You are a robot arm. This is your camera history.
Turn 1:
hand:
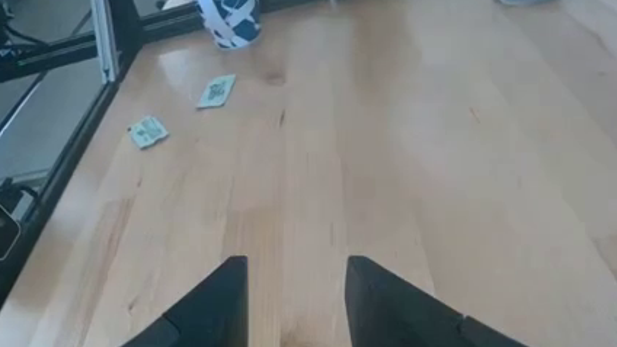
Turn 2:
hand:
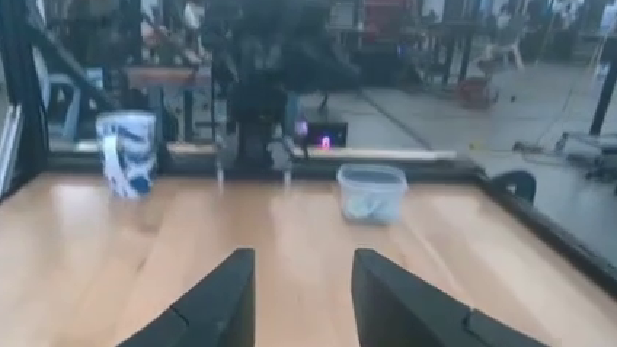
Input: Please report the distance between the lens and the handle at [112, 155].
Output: 631 millimetres
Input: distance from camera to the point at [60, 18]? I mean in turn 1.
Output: 3290 millimetres
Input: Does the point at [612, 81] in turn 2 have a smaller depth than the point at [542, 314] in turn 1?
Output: no
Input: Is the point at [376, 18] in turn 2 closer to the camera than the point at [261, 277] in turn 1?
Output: no
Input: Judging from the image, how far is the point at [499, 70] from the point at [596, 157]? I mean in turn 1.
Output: 138 millimetres
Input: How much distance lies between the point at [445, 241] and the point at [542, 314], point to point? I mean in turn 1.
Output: 70 millimetres
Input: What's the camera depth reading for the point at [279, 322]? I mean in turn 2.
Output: 405 millimetres
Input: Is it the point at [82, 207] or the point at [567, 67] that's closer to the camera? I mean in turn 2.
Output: the point at [82, 207]
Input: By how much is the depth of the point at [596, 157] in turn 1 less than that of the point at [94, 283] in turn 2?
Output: 98 millimetres
